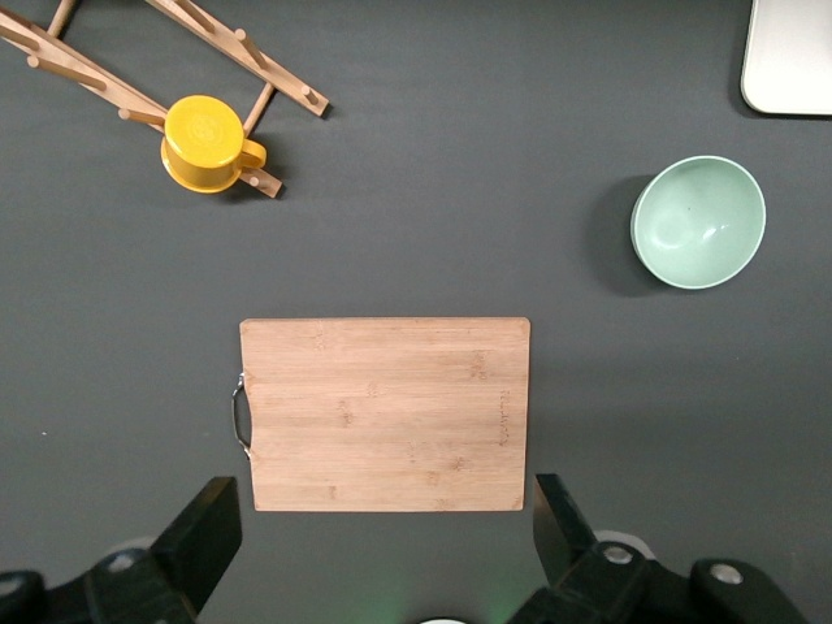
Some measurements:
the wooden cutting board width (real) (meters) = 0.33
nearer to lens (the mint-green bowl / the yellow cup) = yellow cup
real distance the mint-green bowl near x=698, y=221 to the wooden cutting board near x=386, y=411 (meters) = 0.41
